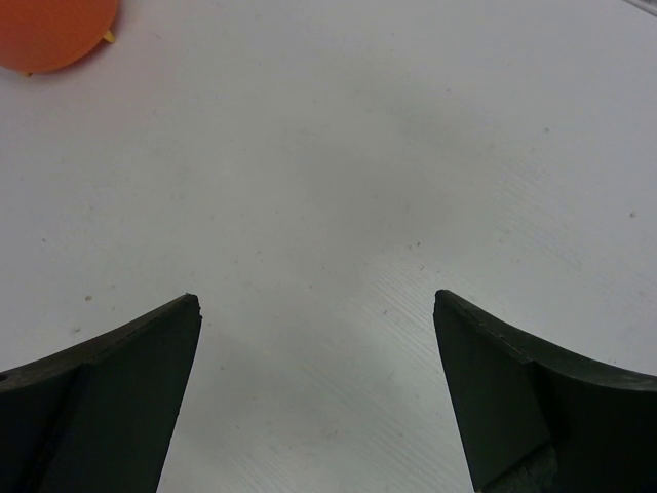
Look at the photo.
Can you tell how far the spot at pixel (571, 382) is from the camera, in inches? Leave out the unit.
2.6

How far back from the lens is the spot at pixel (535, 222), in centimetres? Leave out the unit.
31.3

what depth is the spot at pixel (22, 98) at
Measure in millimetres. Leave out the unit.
384

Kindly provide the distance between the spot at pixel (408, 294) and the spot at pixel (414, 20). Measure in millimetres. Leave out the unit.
250

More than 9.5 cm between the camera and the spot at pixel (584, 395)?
no

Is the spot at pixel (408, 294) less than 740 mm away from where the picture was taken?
yes

